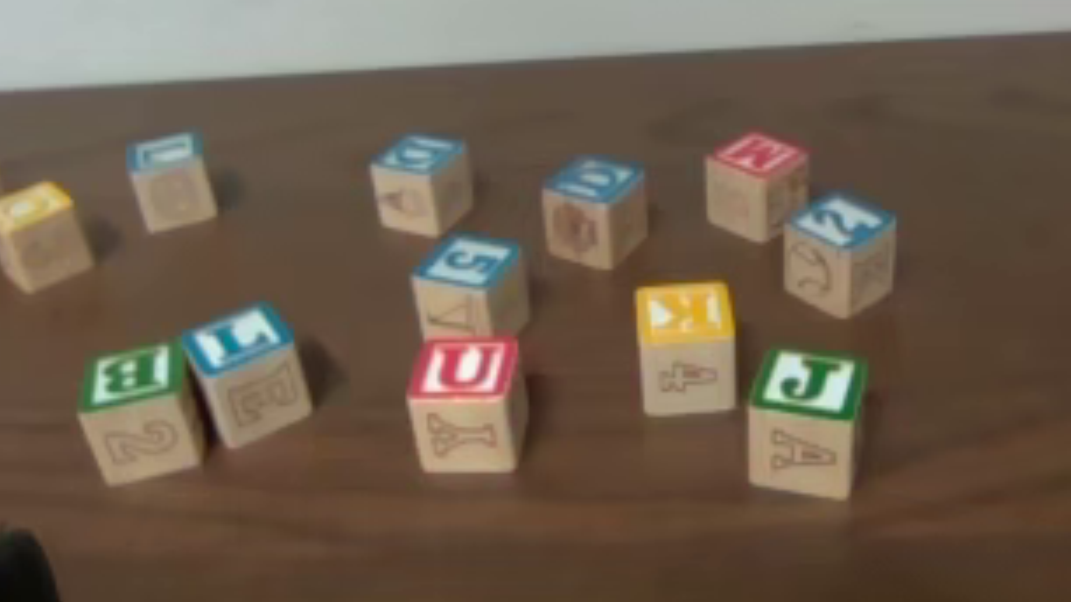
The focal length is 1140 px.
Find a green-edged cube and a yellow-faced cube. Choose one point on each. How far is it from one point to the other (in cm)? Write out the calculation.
Green-edged cube: at (134, 400), depth ≈ 34.4 cm
Yellow-faced cube: at (687, 334), depth ≈ 35.4 cm
Difference across the image ≈ 17.0 cm
Depth difference = 35.4 - 34.4 = 1.0 cm
Distance = sqrt(difference across the image^2 + depth difference^2) = sqrt(17.0^2 + 1.0^2) = 17.0 cm
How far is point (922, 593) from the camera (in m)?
0.297
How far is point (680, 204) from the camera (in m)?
0.480
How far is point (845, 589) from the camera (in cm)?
30.0
